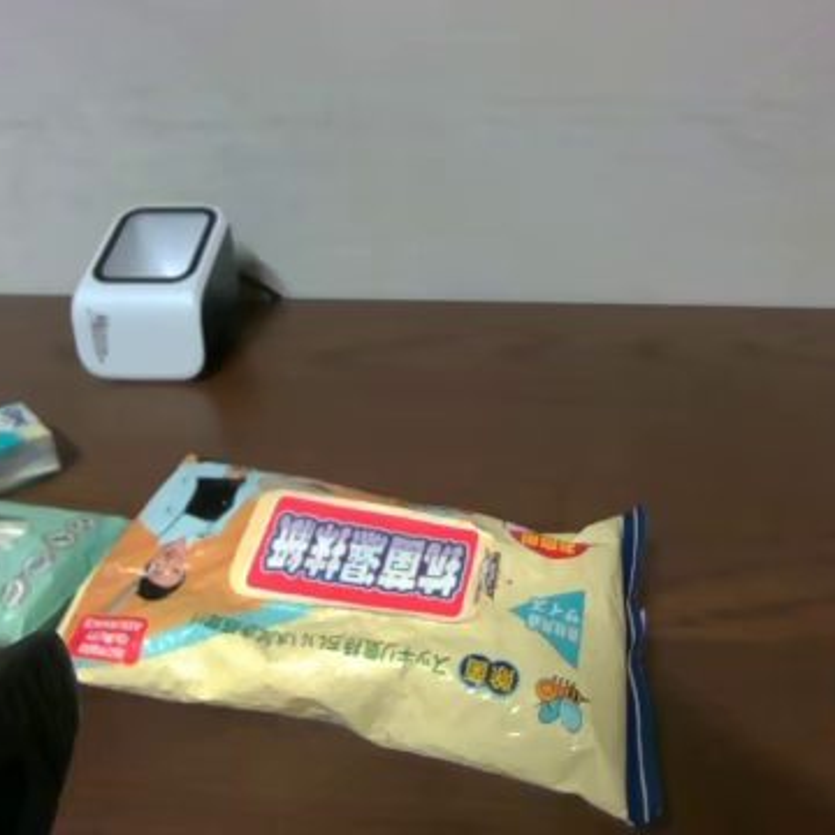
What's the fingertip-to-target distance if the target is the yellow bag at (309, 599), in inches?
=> 7.3 inches
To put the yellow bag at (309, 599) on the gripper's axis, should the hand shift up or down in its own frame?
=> down
